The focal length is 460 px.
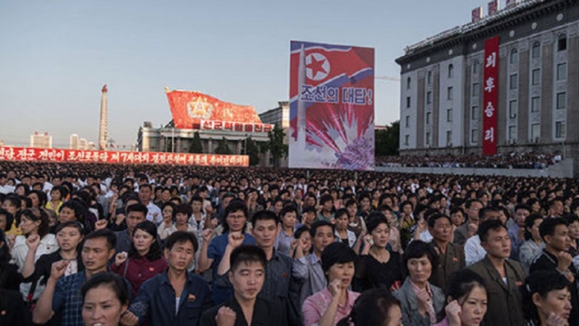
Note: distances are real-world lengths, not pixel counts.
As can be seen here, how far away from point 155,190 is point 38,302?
7920mm

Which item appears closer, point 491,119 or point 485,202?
point 485,202

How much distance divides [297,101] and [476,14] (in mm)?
36090

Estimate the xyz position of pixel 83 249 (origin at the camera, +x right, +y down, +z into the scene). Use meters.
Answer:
(-1.78, 0.75, 4.01)

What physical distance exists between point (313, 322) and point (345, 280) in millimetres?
479

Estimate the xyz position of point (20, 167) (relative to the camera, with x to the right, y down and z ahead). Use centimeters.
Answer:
(-1285, 22, 2216)

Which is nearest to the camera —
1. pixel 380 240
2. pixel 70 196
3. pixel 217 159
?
pixel 380 240

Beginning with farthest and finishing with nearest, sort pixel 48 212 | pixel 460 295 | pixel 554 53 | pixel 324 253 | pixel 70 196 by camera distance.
pixel 554 53
pixel 70 196
pixel 48 212
pixel 324 253
pixel 460 295

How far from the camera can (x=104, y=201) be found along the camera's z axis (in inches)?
430

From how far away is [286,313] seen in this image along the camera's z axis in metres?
3.87

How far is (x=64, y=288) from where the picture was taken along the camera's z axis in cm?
371

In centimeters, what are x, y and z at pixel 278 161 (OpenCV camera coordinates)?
(-182, -29, 7506)

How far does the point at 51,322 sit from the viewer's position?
12.0ft

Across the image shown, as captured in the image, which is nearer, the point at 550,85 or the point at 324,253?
the point at 324,253

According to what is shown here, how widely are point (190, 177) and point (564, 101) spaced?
32985mm

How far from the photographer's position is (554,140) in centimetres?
3791

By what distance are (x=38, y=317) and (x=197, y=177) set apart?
41.3ft

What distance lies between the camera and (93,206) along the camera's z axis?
348 inches

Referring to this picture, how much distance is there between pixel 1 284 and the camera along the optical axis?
382 cm

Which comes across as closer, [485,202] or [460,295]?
[460,295]

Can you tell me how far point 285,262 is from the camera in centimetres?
436

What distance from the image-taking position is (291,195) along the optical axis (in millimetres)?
11469

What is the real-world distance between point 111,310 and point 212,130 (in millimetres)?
76497
